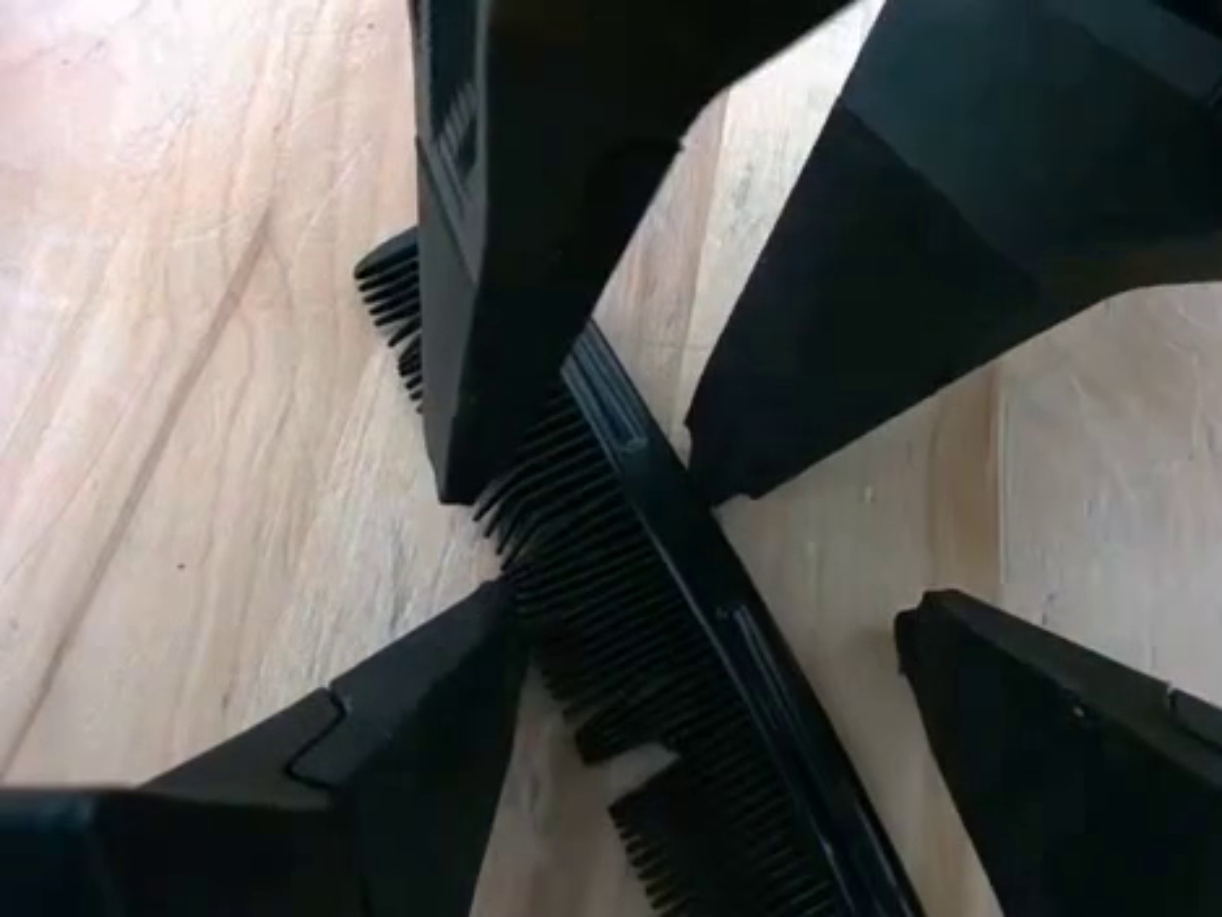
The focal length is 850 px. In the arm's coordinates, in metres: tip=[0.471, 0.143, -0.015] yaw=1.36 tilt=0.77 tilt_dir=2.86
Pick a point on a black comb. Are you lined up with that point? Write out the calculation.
Black comb: at (749, 829)
Spot straight below the gripper: (708, 617)
Offset right in the picture: about 0.004 m
Offset up in the picture: about -0.026 m
Picture right, in the arm's axes = (cos(yaw), sin(yaw)) = (cos(1.36), sin(1.36)) = (0.209, 0.978)
Picture up, in the arm's axes = (-sin(yaw), cos(yaw)) = (-0.978, 0.209)
Move = offset right * picture right + offset up * picture up = 0.004 * (0.209, 0.978) + (-0.026) * (-0.978, 0.209) = (0.026, -0.002) m
Goal = tip + move = (0.471, 0.143) + (0.026, -0.002) = (0.497, 0.141) m
Length of the move = sqrt(0.026^2 + (-0.002)^2) = 0.026 m
Lined up (within 0.02 m)? 0.026 >= 0.02, so no
